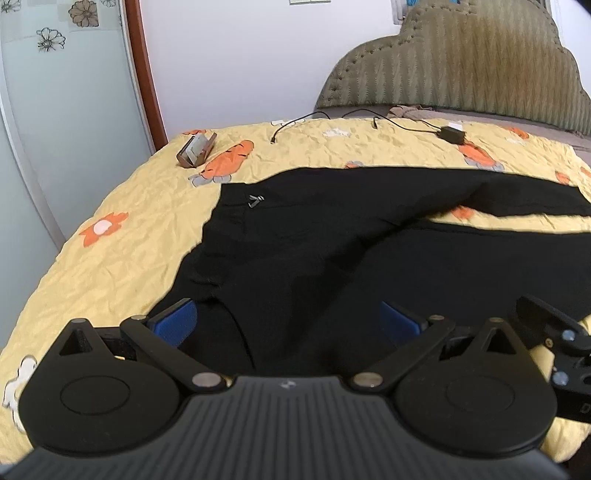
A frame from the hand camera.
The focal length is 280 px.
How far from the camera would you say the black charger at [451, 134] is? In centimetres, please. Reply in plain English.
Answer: 59.3 centimeters from the camera.
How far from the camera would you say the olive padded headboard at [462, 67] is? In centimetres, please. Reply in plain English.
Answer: 89.3 centimeters from the camera.
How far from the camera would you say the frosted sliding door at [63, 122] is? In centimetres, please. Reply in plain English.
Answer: 57.7 centimeters from the camera.
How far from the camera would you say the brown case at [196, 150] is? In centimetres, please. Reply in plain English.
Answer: 58.6 centimeters from the camera.
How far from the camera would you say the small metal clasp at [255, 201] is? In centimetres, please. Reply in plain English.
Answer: 39.9 centimeters from the camera.
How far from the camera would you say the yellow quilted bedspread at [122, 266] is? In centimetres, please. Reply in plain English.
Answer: 31.5 centimeters from the camera.
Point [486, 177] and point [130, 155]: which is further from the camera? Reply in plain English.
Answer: I'd go with point [130, 155].
